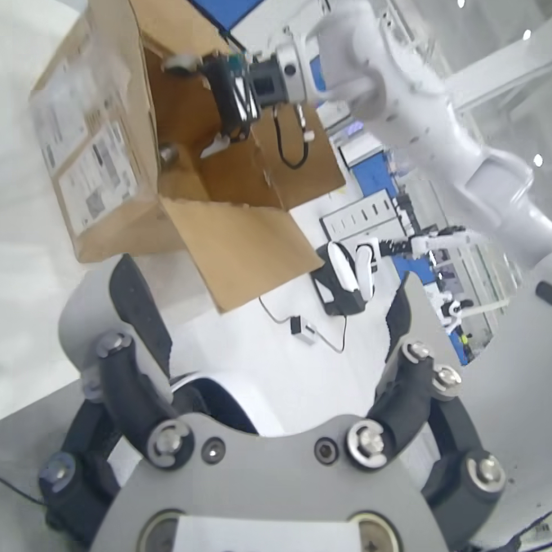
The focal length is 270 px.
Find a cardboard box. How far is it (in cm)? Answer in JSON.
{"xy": [80, 111], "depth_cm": 29.6}
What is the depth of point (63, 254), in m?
0.312
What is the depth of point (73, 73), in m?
0.291
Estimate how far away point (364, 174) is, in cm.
714.6
